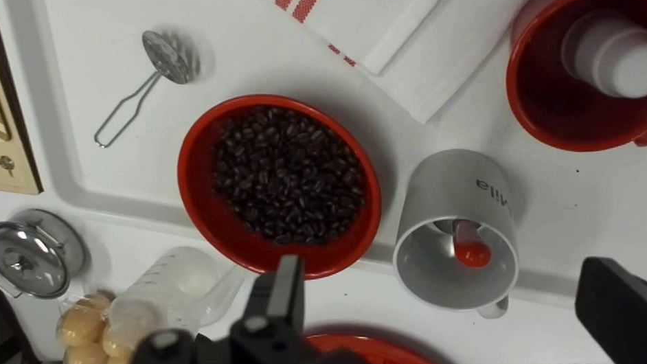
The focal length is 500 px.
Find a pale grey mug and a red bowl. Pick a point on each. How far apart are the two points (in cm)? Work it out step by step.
Pale grey mug: pixel (457, 186), depth ≈ 34.6 cm
Red bowl: pixel (241, 244), depth ≈ 43.7 cm
Offset in the image plane ≈ 17.3 cm
Depth offset = 43.7 - 34.6 = 9.1 cm
Distance = sqrt(offset in the image plane^2 + depth offset^2) = sqrt(17.3^2 + 9.1^2) = 19.5 cm
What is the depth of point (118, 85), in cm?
43.2
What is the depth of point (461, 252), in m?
0.325
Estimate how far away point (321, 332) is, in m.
0.534
